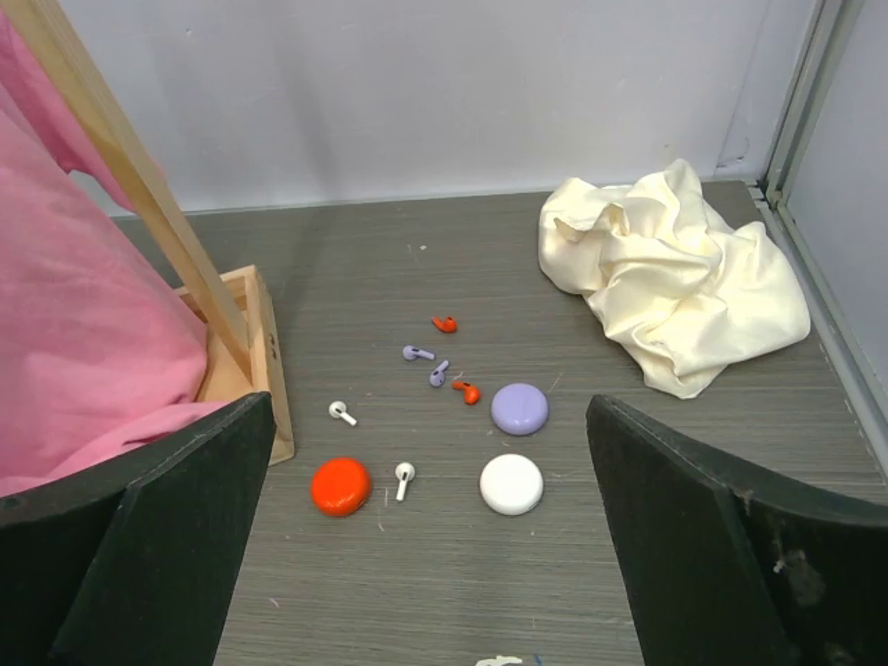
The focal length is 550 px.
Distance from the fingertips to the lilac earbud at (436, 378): 14.5 inches.
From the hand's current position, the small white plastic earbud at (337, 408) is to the left.
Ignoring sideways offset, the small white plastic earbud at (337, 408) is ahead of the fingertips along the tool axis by 7.7 inches.
